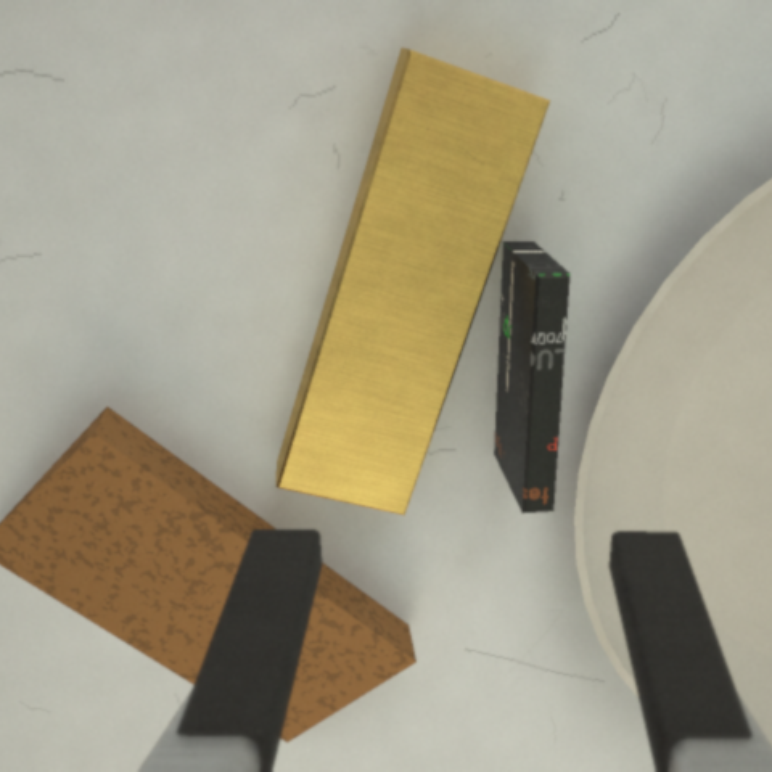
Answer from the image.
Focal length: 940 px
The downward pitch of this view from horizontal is 68°.
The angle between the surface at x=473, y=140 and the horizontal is 0°.
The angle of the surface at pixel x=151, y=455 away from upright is 0°.
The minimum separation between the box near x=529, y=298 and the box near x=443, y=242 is 0.005 meters.
